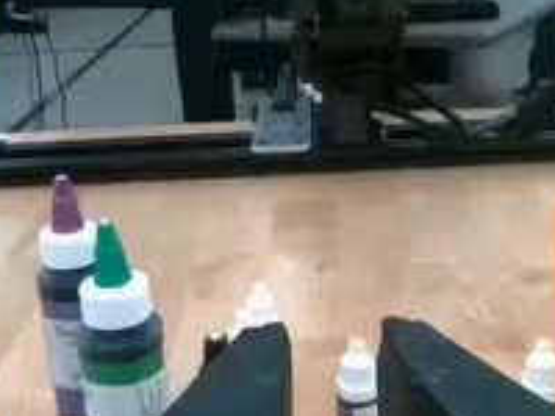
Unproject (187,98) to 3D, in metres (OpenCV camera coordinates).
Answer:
(-0.120, -0.144, 1.175)

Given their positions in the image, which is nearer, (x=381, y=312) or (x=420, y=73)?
(x=381, y=312)

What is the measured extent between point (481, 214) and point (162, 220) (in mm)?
236

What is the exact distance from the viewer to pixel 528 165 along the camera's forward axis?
74.9cm

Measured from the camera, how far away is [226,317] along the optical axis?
529mm

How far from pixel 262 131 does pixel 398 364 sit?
0.710 metres

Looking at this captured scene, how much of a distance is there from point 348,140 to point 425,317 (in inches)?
10.96

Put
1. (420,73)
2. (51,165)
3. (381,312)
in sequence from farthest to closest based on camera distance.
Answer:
(420,73)
(51,165)
(381,312)

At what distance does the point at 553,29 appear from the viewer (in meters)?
1.217

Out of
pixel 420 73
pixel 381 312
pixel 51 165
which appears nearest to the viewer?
pixel 381 312

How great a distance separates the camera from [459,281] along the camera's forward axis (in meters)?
0.556

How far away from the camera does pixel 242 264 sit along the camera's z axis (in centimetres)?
59.6

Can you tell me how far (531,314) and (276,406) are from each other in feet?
1.496

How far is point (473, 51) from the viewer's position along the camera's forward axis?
3.258 feet

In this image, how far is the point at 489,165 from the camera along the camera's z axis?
75.6 centimetres

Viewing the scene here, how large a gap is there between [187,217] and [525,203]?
25.2cm

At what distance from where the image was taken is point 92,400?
1.174 ft

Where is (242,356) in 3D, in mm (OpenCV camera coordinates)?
(-4, 15, 94)

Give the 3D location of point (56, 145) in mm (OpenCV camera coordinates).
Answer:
(-205, -58, 824)

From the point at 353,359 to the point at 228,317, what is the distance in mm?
136

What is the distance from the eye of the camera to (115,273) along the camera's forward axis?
13.82 inches
